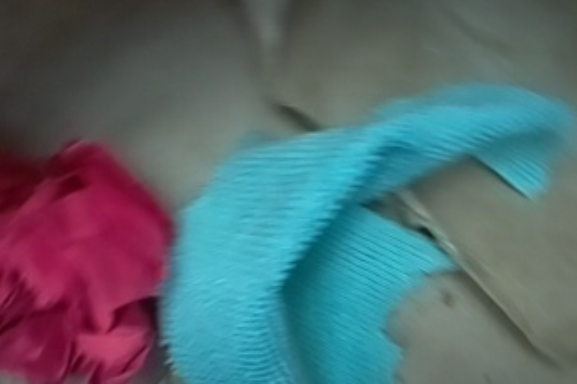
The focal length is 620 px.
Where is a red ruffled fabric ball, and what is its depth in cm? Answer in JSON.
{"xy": [39, 268], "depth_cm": 12.0}
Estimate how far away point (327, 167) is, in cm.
12.3
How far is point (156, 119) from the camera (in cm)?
16.9
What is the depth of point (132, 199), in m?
0.135
